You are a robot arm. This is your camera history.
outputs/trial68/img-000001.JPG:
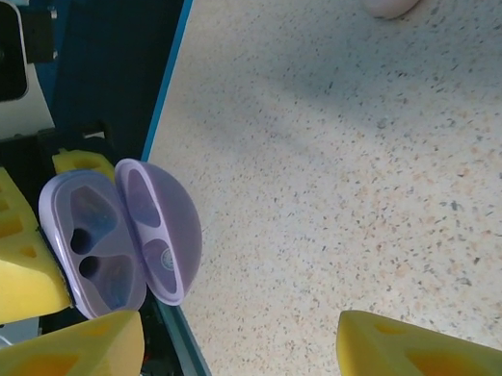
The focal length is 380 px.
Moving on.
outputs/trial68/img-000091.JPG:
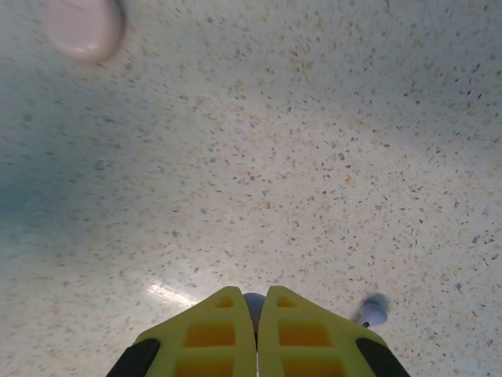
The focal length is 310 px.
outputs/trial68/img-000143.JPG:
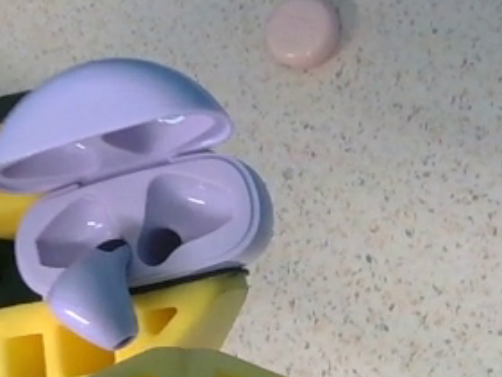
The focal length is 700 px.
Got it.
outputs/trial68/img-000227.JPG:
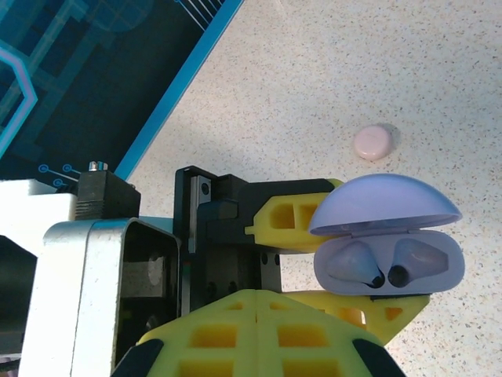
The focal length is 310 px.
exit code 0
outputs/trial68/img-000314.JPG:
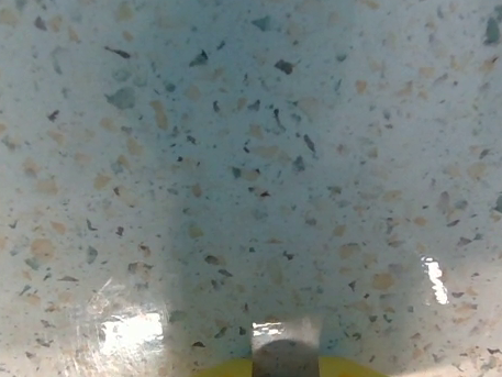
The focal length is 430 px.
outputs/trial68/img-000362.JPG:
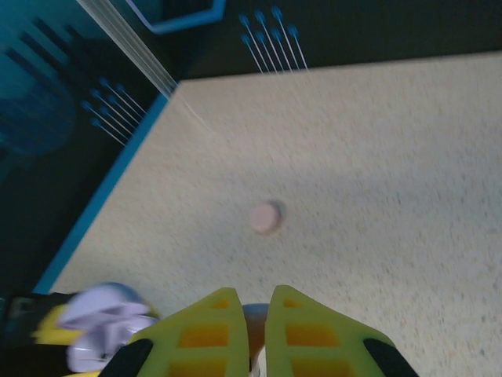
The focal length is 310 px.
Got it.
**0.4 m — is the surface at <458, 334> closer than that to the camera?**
yes

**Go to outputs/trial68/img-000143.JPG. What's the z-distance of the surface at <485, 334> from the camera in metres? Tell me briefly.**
Looks like 0.383 m.

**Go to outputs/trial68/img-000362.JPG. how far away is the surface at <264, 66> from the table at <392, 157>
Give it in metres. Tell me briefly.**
It's about 0.363 m.

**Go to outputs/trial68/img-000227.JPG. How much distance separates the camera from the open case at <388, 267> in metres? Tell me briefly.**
Maybe 0.103 m.

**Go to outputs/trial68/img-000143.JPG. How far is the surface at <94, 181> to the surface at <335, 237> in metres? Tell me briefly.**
Around 0.305 m, point to point.

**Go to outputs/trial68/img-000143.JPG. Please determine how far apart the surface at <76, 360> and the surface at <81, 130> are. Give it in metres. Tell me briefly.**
approx 0.045 m

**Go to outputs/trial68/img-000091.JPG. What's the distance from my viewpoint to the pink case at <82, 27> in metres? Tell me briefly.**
The camera is 0.188 m from the pink case at <82, 27>.

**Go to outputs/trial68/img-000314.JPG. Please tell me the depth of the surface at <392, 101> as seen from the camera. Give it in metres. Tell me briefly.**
It's about 0.074 m away.

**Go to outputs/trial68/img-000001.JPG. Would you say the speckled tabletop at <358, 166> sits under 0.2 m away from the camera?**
no

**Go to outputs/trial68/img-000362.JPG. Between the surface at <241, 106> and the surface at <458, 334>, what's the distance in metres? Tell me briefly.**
The distance is about 0.535 m.

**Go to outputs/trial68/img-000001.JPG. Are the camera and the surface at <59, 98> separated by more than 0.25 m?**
yes

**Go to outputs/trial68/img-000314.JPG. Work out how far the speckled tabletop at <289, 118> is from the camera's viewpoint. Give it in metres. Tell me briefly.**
I'd say 0.075 m.

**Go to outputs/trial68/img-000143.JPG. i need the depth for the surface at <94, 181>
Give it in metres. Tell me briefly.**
The depth is 0.131 m.

